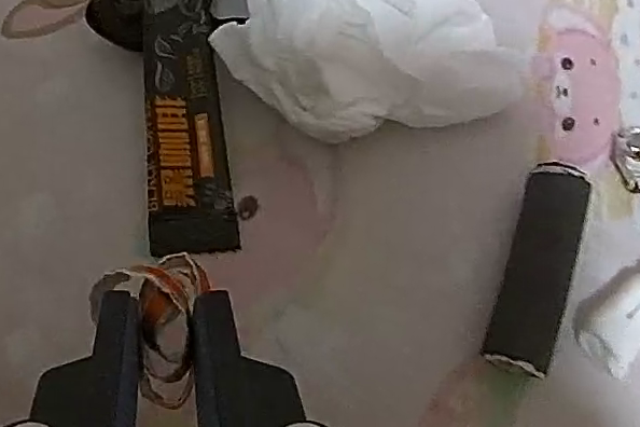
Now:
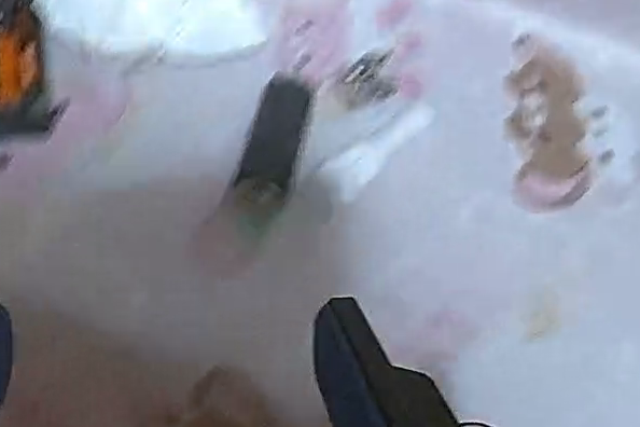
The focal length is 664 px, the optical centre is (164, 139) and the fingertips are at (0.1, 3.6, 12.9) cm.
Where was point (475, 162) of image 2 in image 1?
out of view
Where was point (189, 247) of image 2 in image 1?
[422, 426]
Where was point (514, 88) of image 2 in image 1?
out of view
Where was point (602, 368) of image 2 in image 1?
out of view
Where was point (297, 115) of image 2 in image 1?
[570, 237]
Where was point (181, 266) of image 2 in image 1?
out of view
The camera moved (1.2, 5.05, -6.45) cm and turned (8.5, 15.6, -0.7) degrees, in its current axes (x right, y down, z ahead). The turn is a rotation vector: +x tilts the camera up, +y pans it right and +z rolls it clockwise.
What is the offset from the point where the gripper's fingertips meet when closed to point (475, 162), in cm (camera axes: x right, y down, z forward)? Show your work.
Match in image 1: out of view, so can't triangulate
Depth ≈ 21.1 cm
Right of the camera ≈ 10.7 cm
Down from the camera ≈ 0.8 cm
Offset = (right, down, depth) − fingertips = (10.7, 0.8, 21.1) − (0.1, 3.6, 12.9) = (10.6, -2.8, 8.2) cm
Is that point where the fingertips would close? no
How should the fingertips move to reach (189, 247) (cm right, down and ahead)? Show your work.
Match in image 1: (422, 426)
Lens distortion: too large to triangulate
Depth ≈ 18.7 cm
Right of the camera = (x − centre x) × depth ÷ focal length = (189 − 164) × 18.7 ÷ 664 = 0.7 cm
Down from the camera = (y − centre y) × depth ÷ focal length = (247 − 139) × 18.7 ÷ 664 = 3.0 cm
Offset = (right, down, depth) − fingertips = (0.7, 3.0, 18.7) − (0.1, 3.6, 12.9) = (0.6, -0.6, 5.8) cm
Is that point where the fingertips would close? no
